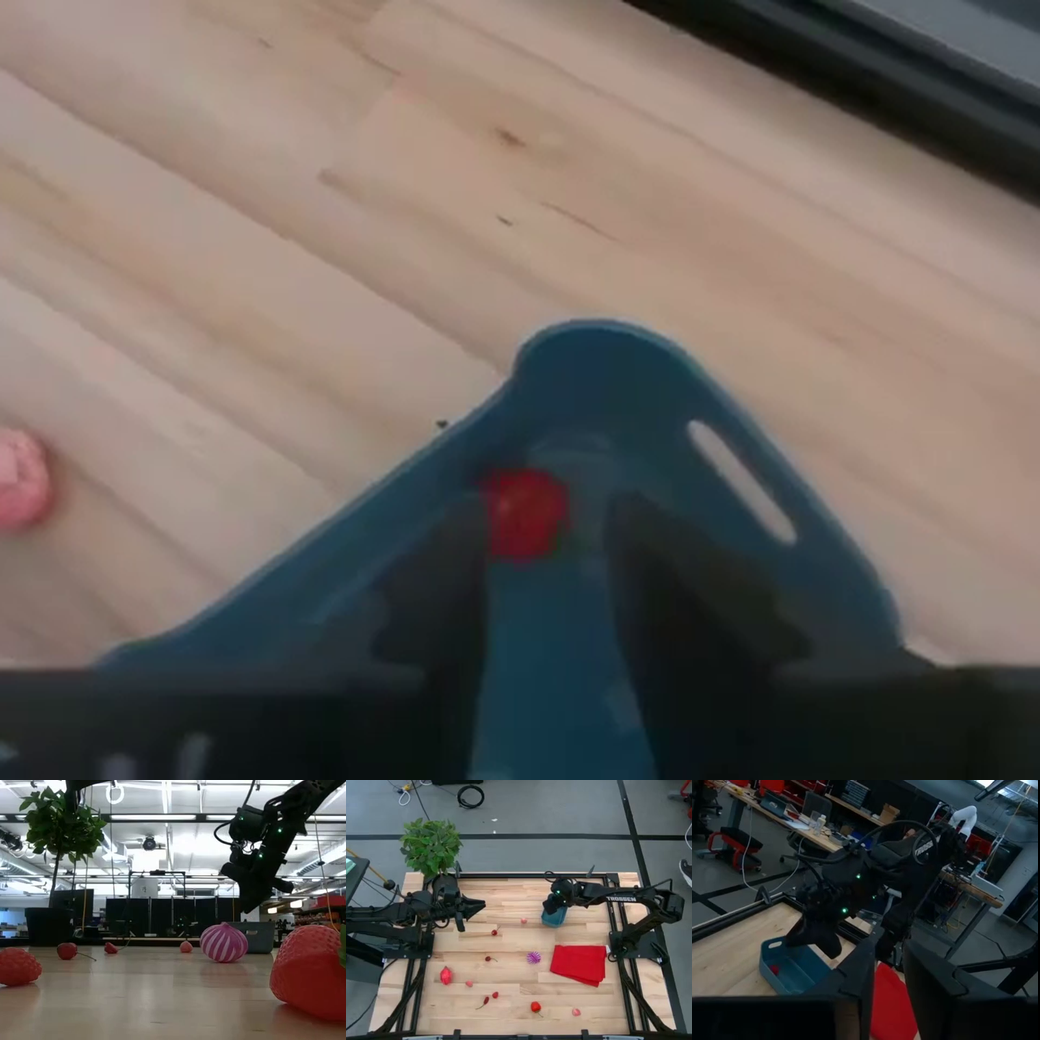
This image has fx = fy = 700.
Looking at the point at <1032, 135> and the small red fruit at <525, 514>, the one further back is the point at <1032, 135>.
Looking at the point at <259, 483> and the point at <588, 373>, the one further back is the point at <259, 483>.
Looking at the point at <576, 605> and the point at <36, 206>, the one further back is the point at <36, 206>.
